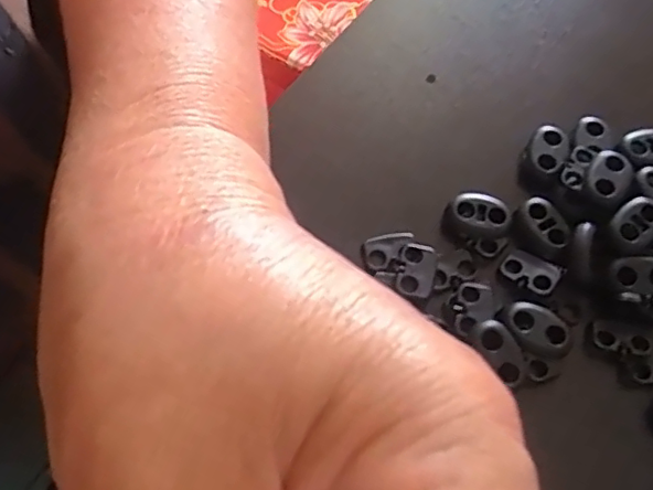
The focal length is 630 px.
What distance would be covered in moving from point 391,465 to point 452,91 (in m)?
0.183

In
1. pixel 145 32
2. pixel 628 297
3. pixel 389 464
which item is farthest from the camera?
pixel 628 297

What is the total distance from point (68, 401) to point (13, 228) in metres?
0.106

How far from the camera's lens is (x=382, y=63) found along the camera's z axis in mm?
239

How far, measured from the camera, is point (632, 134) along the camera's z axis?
223 mm

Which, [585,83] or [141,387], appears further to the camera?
[585,83]

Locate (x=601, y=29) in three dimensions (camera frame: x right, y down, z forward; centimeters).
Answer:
(10.8, -8.5, 24.8)

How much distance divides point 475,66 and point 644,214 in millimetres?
83

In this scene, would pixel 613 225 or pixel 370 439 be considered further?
pixel 613 225

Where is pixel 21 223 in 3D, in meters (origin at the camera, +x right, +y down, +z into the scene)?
(-0.085, -0.006, 0.177)

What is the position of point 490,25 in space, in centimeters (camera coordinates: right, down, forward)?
(6.4, -8.6, 24.9)

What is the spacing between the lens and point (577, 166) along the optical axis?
210 mm

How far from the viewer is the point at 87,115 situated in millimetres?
129

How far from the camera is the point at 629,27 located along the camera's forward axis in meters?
0.246

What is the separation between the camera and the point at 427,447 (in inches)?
3.09

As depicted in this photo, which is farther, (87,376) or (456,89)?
(456,89)

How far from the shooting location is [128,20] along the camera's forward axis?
0.140 meters

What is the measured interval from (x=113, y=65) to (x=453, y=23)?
15.8 centimetres

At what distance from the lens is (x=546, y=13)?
0.827 feet

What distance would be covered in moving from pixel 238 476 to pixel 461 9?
0.724 ft

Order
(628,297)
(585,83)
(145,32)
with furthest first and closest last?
(585,83) → (628,297) → (145,32)

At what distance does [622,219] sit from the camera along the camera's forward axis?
202mm

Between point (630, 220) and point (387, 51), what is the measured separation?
10.6 centimetres
